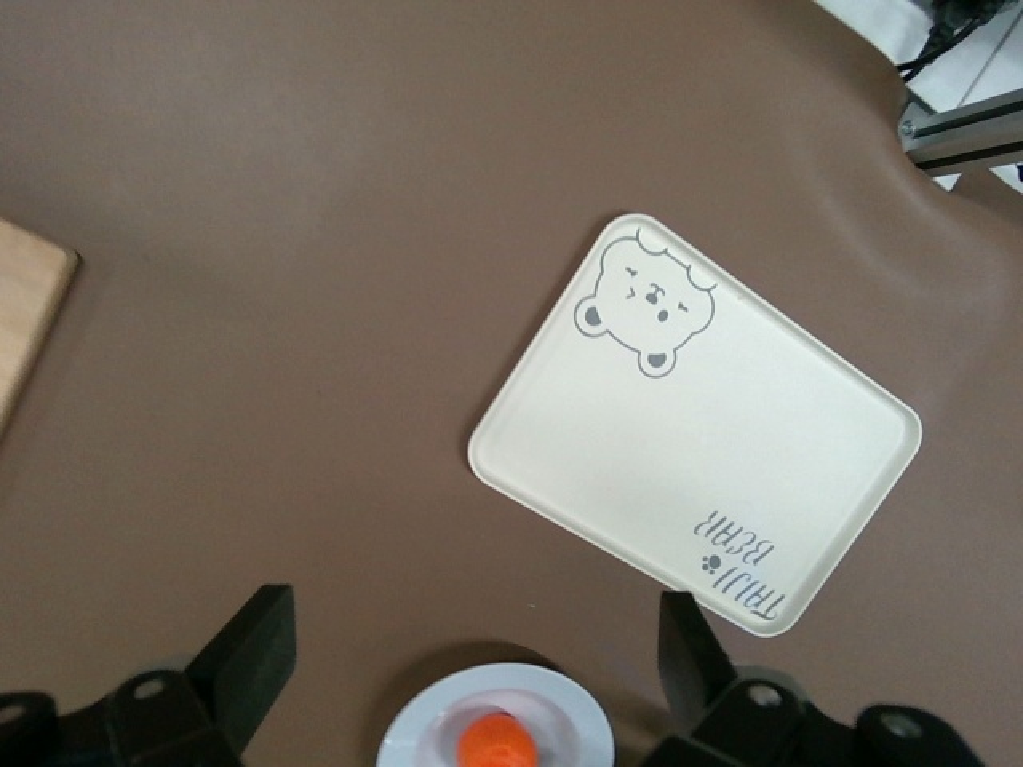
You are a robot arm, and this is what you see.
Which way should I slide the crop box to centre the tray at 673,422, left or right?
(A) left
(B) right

B

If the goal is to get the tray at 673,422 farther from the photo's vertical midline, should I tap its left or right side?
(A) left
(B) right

A

